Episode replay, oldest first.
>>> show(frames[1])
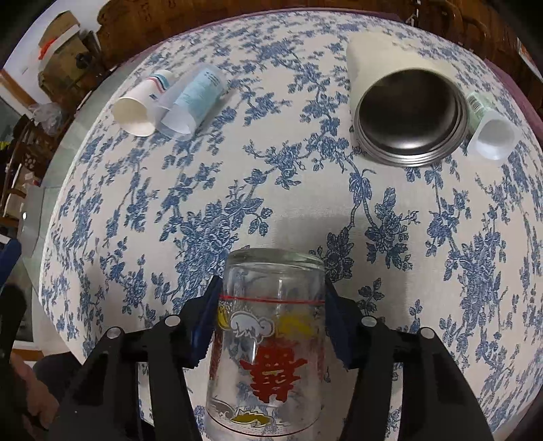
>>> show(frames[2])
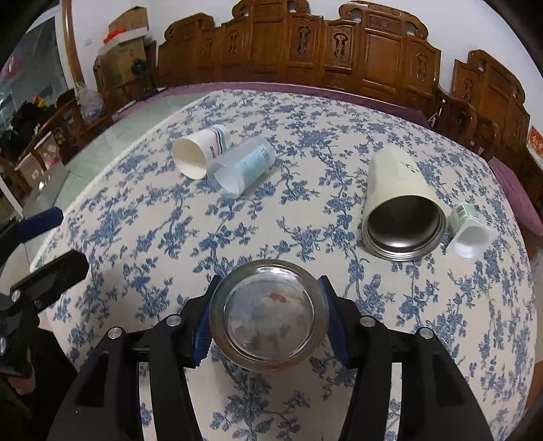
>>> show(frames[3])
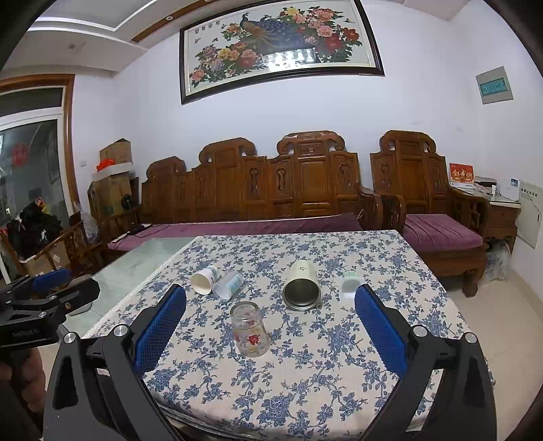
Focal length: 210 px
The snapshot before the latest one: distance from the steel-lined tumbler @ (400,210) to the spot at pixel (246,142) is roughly 21.4 cm
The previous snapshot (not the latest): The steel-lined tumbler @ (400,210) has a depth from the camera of 20.2 cm.
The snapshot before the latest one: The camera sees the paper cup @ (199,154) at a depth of 27.1 cm.
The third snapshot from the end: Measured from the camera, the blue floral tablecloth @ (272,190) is 16.0 cm away.
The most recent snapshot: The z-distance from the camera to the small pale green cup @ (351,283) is 48.0 cm.
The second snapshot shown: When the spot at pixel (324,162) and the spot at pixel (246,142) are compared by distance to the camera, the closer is the spot at pixel (246,142).
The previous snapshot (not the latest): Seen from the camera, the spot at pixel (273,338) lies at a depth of 8.0 cm.
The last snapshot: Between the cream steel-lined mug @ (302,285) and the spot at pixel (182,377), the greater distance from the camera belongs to the cream steel-lined mug @ (302,285).
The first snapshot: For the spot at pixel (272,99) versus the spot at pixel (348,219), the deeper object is the spot at pixel (272,99).
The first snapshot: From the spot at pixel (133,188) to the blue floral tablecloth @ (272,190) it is 16.3 cm.
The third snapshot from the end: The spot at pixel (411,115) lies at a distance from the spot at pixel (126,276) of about 29.8 cm.
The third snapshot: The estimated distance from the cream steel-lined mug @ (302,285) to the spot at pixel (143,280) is 59.4 cm.
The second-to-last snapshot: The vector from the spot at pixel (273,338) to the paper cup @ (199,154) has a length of 26.4 cm.
